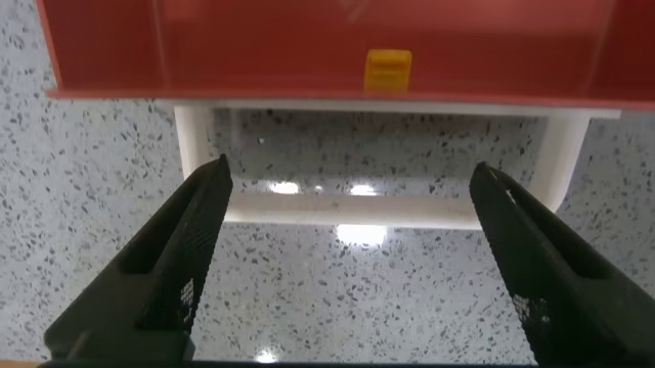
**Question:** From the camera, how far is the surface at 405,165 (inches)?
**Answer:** 6.4 inches

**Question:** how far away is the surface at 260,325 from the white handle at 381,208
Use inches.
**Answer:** 4.4 inches

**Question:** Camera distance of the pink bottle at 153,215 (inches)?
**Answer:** not visible

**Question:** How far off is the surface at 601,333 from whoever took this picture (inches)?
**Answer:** 2.5 inches

